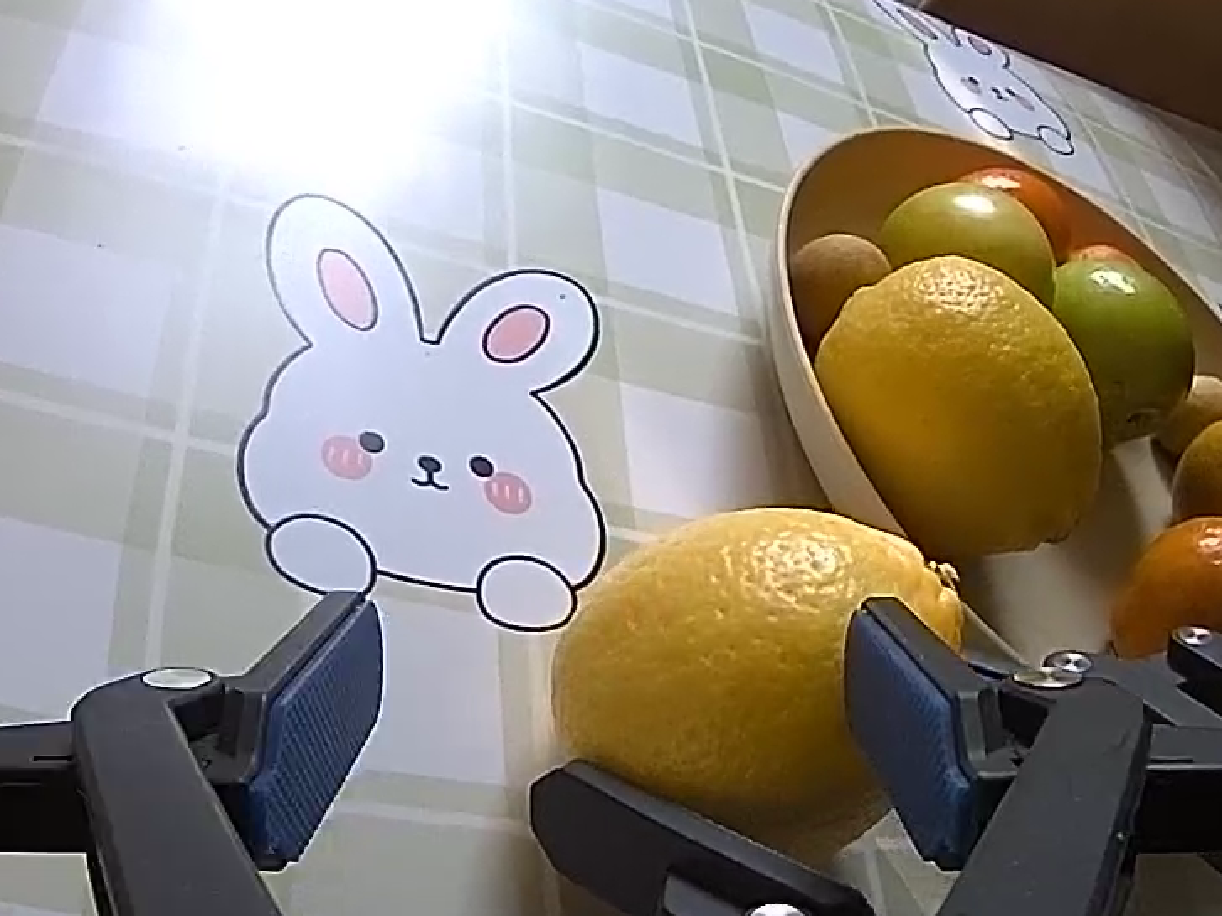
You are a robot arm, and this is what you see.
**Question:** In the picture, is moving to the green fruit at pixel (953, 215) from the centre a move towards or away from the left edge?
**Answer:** Away from.

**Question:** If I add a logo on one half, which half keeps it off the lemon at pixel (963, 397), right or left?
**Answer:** Left.

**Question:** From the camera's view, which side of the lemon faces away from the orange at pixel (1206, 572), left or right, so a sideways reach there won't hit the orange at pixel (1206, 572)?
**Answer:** Left.

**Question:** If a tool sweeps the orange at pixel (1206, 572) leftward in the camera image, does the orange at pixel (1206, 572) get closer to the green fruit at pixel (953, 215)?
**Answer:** Yes.

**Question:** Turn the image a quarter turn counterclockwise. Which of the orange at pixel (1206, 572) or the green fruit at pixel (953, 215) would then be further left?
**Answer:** The green fruit.

